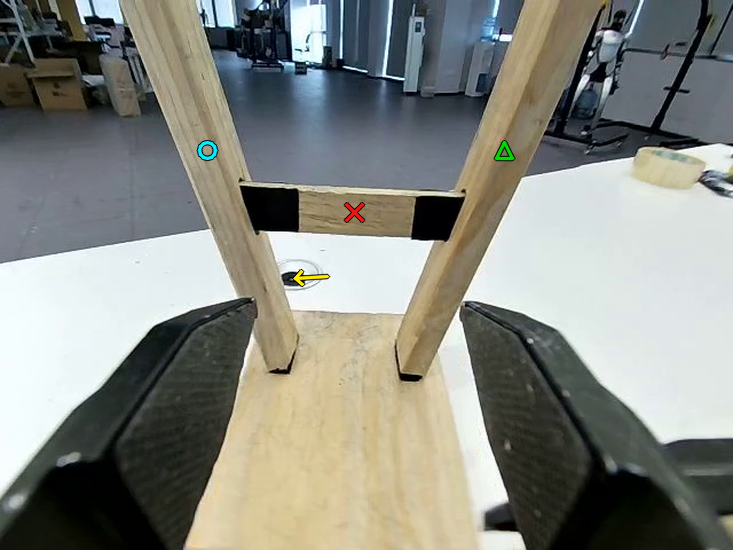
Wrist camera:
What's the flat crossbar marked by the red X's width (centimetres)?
2.3 cm.

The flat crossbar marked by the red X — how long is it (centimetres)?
9.6 cm.

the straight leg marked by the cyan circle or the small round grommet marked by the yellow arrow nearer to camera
The straight leg.

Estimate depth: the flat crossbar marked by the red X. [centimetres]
16.8 cm.

